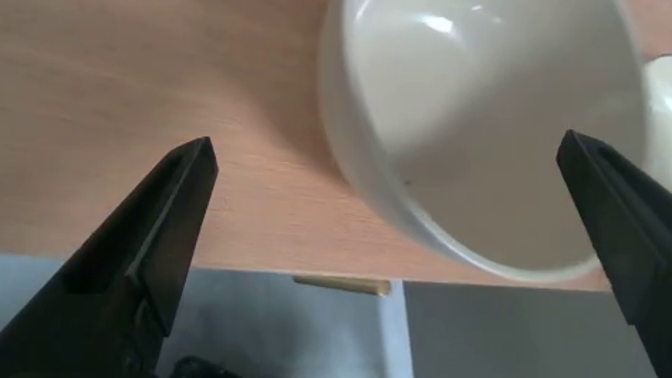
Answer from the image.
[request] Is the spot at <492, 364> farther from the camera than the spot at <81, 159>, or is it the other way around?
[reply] spot at <492, 364>
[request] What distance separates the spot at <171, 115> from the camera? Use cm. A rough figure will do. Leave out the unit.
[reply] 16
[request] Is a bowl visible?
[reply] yes
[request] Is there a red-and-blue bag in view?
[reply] no
